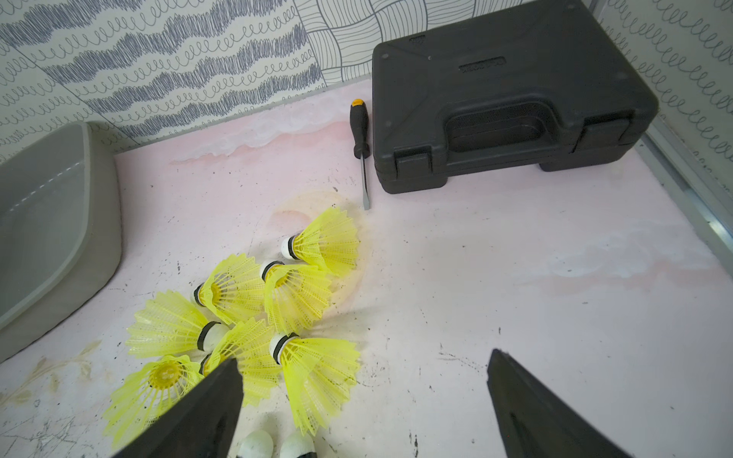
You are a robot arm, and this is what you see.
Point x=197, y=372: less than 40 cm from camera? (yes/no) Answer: Yes
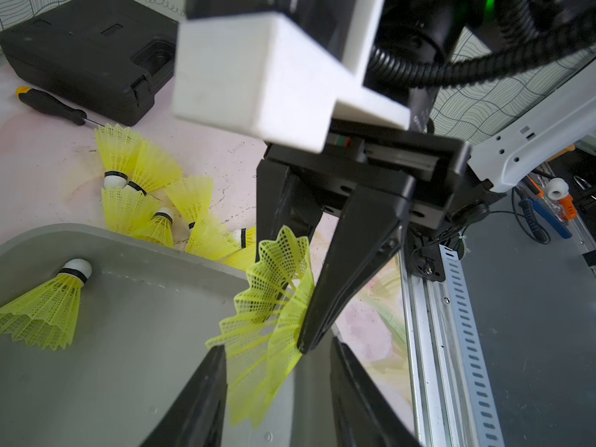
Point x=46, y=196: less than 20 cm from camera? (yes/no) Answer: No
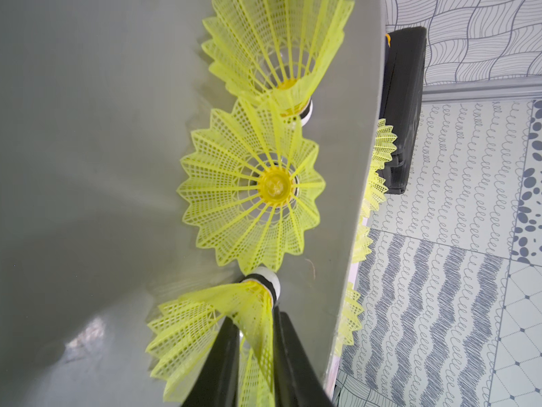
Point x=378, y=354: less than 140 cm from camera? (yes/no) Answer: Yes
